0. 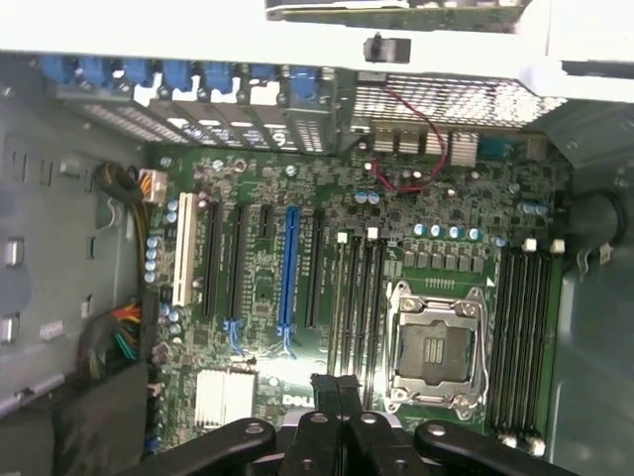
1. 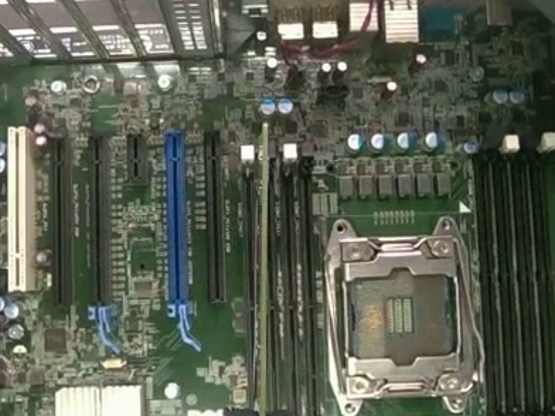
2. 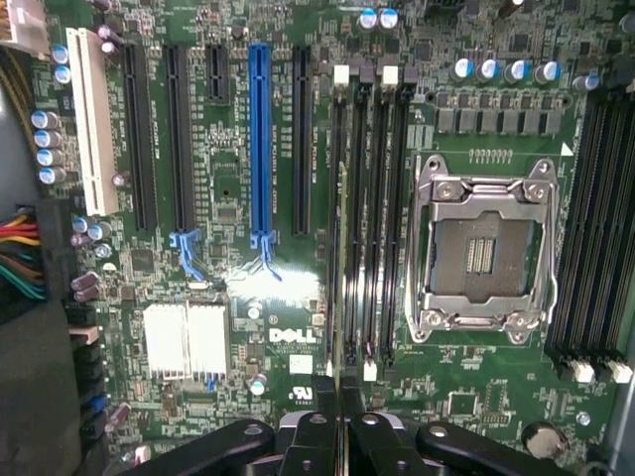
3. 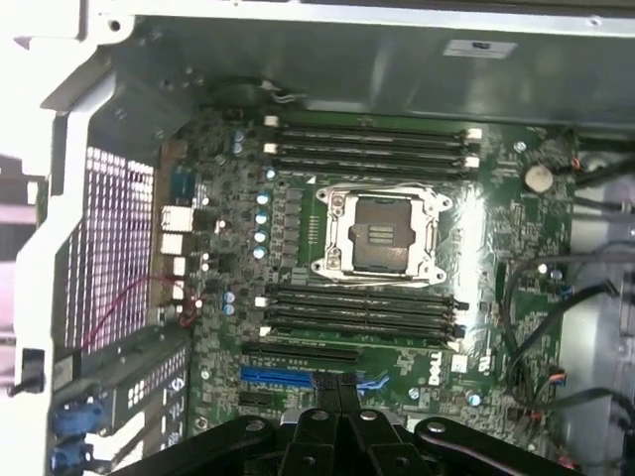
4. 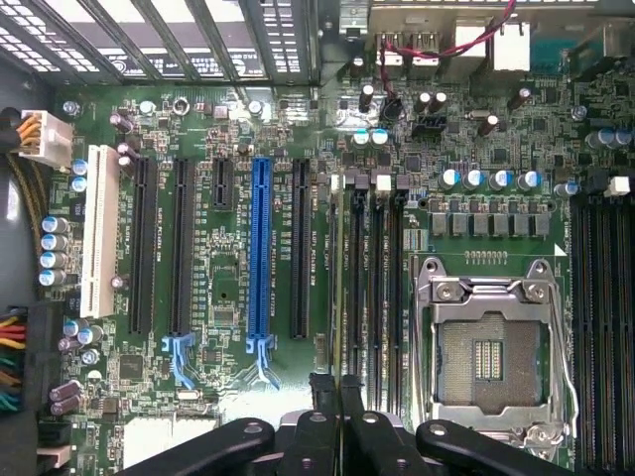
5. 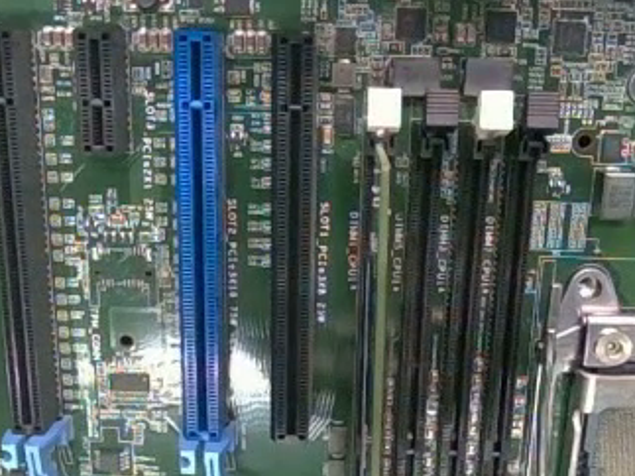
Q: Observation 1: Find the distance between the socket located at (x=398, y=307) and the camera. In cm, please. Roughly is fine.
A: 30
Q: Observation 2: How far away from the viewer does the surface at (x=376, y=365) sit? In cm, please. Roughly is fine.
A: 22
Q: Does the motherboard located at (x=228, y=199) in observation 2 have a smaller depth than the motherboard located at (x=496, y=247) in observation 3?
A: Yes.
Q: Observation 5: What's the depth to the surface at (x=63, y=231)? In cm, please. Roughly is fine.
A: 18
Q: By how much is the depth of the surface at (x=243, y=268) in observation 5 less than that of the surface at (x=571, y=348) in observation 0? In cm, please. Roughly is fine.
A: 10
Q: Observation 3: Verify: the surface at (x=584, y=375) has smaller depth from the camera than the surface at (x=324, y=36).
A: No.
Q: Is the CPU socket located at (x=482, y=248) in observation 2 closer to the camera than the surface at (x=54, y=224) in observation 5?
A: No.
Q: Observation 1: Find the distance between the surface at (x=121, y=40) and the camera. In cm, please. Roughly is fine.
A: 28
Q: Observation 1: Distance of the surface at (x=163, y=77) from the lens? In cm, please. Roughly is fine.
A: 30
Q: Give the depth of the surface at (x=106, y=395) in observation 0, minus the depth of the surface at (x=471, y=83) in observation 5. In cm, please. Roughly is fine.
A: 7
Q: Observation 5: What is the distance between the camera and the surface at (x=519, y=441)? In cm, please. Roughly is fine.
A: 18
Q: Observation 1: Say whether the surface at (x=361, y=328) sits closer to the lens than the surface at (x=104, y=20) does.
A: No.
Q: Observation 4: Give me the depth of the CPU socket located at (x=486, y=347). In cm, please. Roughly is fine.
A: 20
